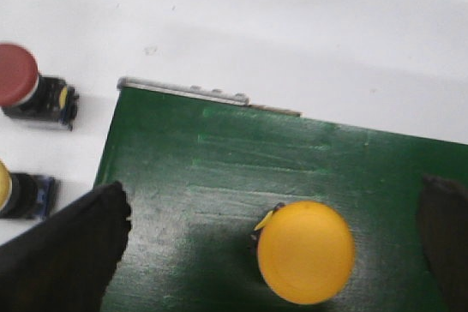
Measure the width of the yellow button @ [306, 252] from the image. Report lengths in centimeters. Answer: 3.8cm.
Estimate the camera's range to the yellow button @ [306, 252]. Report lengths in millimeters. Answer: 158mm.
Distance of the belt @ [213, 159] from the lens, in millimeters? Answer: 243mm.
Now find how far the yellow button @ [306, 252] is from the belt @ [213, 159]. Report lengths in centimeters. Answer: 10.0cm.
